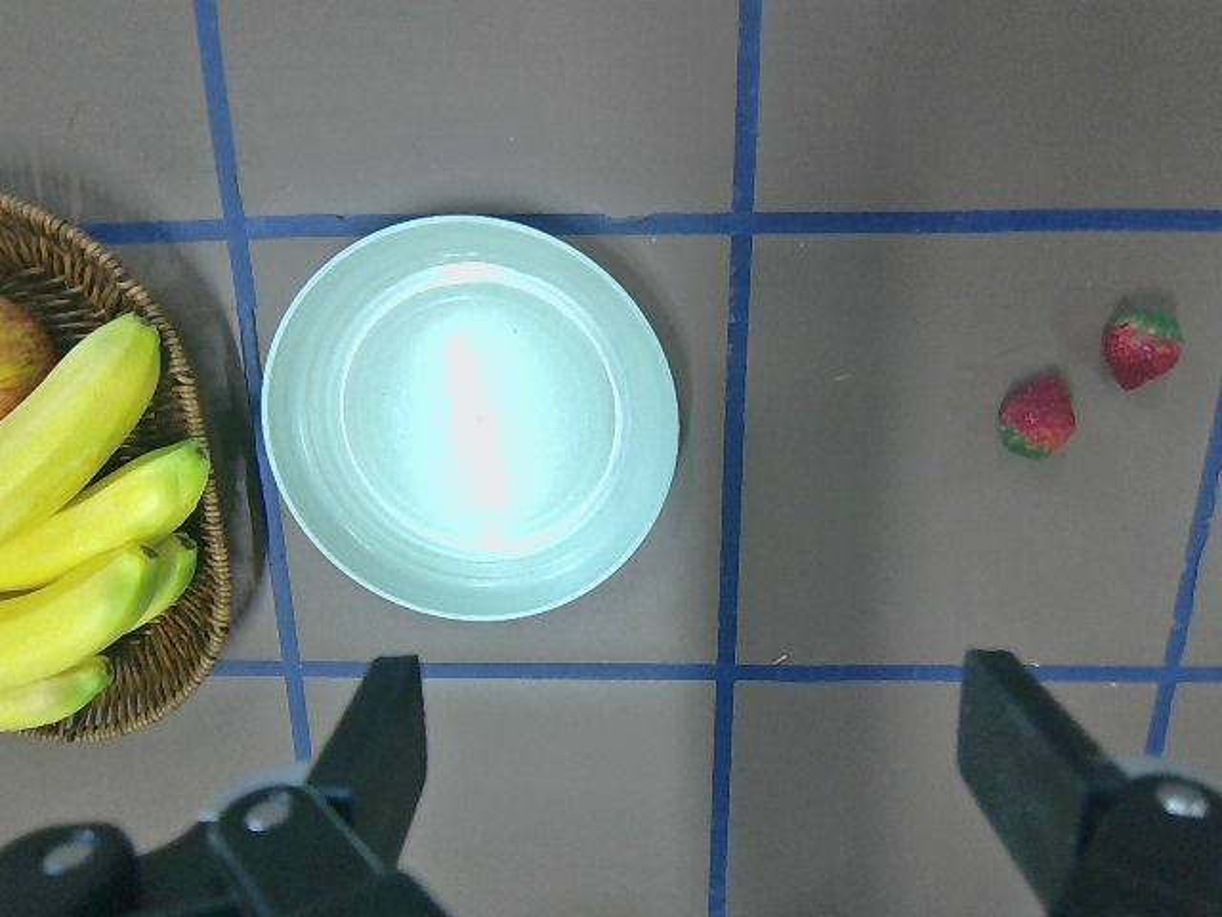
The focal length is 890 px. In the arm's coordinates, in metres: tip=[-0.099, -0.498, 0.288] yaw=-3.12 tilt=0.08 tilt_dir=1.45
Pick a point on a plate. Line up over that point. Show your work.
Plate: pixel (472, 405)
Going straight down, the gripper lands at: (669, 379)
Error right in the image ~ -0.096 m
Error up in the image ~ -0.016 m
Image right, in the arm's axes = (cos(yaw), sin(yaw)) = (cos(-3.12), sin(-3.12)) = (-1.000, -0.022)
Image up, in the arm's axes = (-sin(yaw), cos(yaw)) = (0.022, -1.000)
Move = error right * image right + error up * image up = -0.096 * (-1.000, -0.022) + (-0.016) * (0.022, -1.000) = (0.096, 0.018) m
New position = tip + move = (-0.099, -0.498) + (0.096, 0.018) = (-0.003, -0.480) m
Length of the move = sqrt(0.096**2 + 0.018**2) = 0.098 m
Lined up already (within 0.02 m)? 0.098 >= 0.02, so no
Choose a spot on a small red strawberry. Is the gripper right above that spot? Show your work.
Small red strawberry: pixel (1142, 342)
Going straight down, the gripper lands at: (669, 379)
Error right in the image ~ 0.213 m
Error up in the image ~ 0.014 m
Image right, in the arm's axes = (cos(yaw), sin(yaw)) = (cos(-3.12), sin(-3.12)) = (-1.000, -0.022)
Image up, in the arm's axes = (-sin(yaw), cos(yaw)) = (0.022, -1.000)
Move = error right * image right + error up * image up = 0.213 * (-1.000, -0.022) + 0.014 * (0.022, -1.000) = (-0.213, -0.019) m
New position = tip + move = (-0.099, -0.498) + (-0.213, -0.019) = (-0.312, -0.517) m
Length of the move = sqrt((-0.213)**2 + (-0.019)**2) = 0.214 m
Lined up (within 0.02 m)? 0.214 >= 0.02, so no
